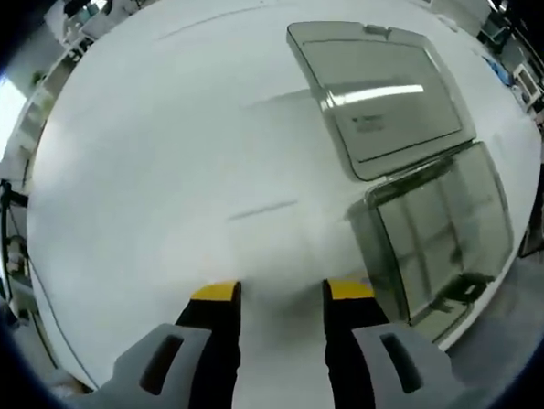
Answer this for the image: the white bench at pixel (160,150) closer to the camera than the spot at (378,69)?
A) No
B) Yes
A
